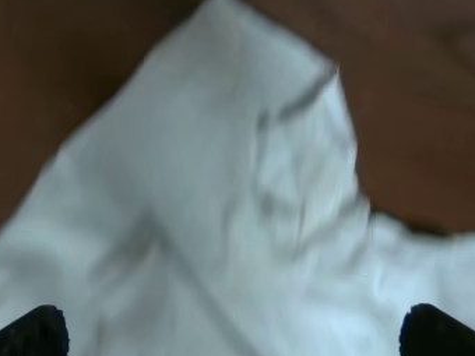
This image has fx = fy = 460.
Q: Would lining up on the garment near (213, 257) mean heading right?
A: No
Q: How far in front of the end effector tip, along its axis, is the garment near (213, 257)?
A: 6.1 inches
